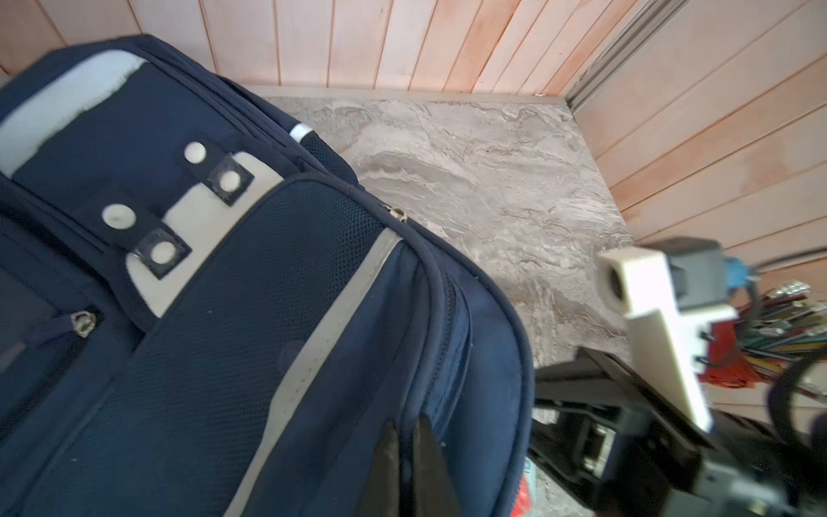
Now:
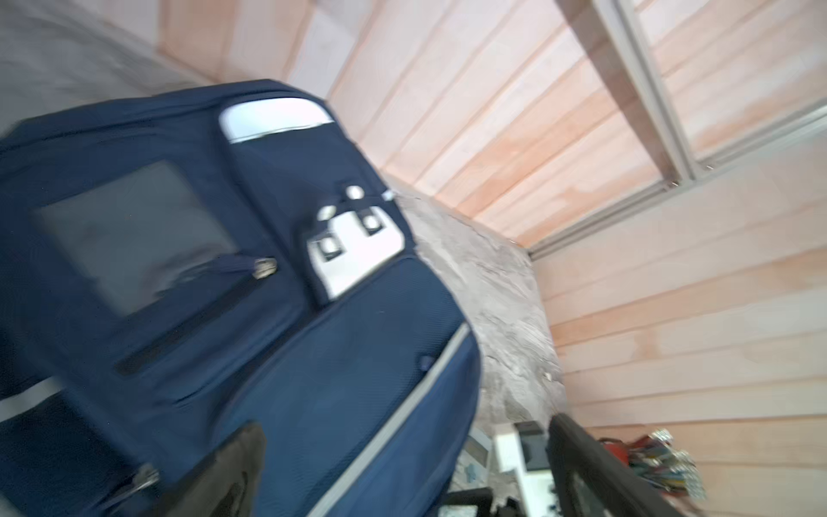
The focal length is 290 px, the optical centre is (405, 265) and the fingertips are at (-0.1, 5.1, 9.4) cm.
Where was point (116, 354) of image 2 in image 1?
out of view
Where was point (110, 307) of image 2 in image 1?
out of view
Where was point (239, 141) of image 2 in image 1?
[13, 173]
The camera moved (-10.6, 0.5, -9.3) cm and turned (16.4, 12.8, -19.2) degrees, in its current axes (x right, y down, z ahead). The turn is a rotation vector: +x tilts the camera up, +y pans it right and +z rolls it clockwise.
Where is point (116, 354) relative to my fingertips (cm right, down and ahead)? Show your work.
In image 1: out of view, so can't triangulate
Estimated depth ≈ 17.5 cm
Right of the camera ≈ -17.5 cm
Down from the camera ≈ 5.0 cm
Offset = (right, down, depth) − fingertips = (-17.5, 5.0, 17.5) − (-0.1, 5.1, 9.4) = (-17.4, -0.1, 8.1) cm
Between the fingers? no
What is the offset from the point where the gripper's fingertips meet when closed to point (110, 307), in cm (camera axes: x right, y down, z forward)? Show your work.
In image 1: out of view, so can't triangulate
Estimated depth ≈ 18.1 cm
Right of the camera ≈ -18.4 cm
Down from the camera ≈ 2.4 cm
Offset = (right, down, depth) − fingertips = (-18.4, 2.4, 18.1) − (-0.1, 5.1, 9.4) = (-18.3, -2.7, 8.7) cm
Between the fingers? no
